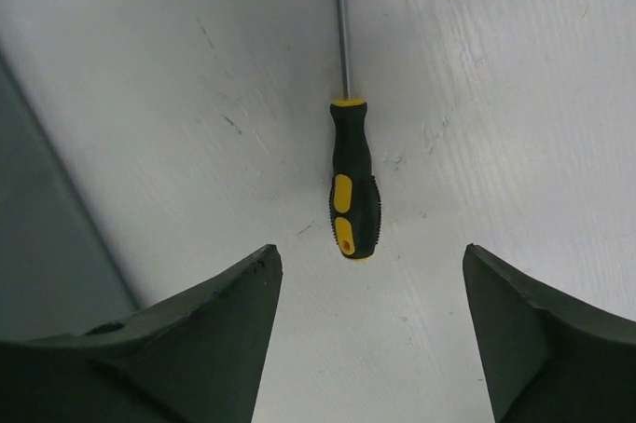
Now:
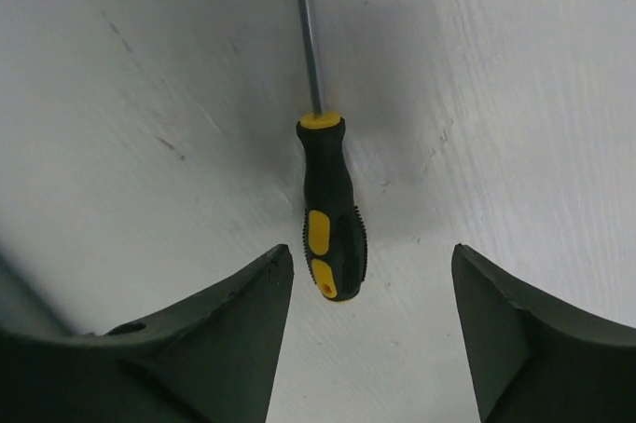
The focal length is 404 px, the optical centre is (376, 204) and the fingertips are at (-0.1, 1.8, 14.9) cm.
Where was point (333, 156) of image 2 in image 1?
[356, 128]
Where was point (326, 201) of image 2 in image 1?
[350, 166]
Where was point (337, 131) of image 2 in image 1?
[360, 110]
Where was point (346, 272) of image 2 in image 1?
[363, 230]
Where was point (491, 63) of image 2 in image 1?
[484, 63]
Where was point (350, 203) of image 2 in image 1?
[369, 171]
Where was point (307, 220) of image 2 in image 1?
[333, 183]
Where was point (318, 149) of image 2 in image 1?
[345, 123]
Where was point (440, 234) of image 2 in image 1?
[443, 210]
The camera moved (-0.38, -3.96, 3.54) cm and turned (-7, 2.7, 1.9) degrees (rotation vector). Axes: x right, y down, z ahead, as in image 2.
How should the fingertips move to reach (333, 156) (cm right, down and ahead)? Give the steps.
Same point in image 1: (356, 128)
Lens distortion: small
Corrected for the turn = (356, 128) rotated by (7, -2.7, -1.9) degrees = (332, 76)
Parallax in y = 76 - 156 = -80 px
Pixels from centre = 76 - 204 = -128 px
Depth = (focal length * move down - pixels from centre * move ahead) / parallax = (404 * (-3.96) - (-128) * 3.54) / (-80) = (-1599.84 - (-453.12)) / (-80) = -1146.72 / (-80) = 14.3 cm
Right of the camera = (x - centre x) * depth / focal length = (333 - 376) * 14.3 / 404 = -1.5 cm
Down from the camera = (y - centre y) * depth / focal length = (156 - 204) * 14.3 / 404 = -1.7 cm
Offset = (right, down, depth) - fingertips = (-1.5, -1.7, 14.3) - (-0.1, 1.8, 14.9) = (-1.4, -3.5, -0.6) cm
Between the fingers? no
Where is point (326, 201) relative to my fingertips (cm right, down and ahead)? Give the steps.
Same point in image 1: (350, 166)
Lens distortion: small
Corrected for the turn = (350, 166) rotated by (7, -2.7, -1.9) degrees = (328, 116)
Parallax in y = 116 - 201 = -85 px
Pixels from centre = 116 - 204 = -88 px
Depth = (focal length * move down - pixels from centre * move ahead) / parallax = (404 * (-3.96) - (-88) * 3.54) / (-85) = (-1599.84 - (-311.52)) / (-85) = -1288.32 / (-85) = 15.2 cm
Right of the camera = (x - centre x) * depth / focal length = (326 - 376) * 15.2 / 404 = -1.9 cm
Down from the camera = (y - centre y) * depth / focal length = (201 - 204) * 15.2 / 404 = -0.1 cm
Offset = (right, down, depth) - fingertips = (-1.9, -0.1, 15.2) - (-0.1, 1.8, 14.9) = (-1.8, -1.9, 0.3) cm
Between the fingers? no
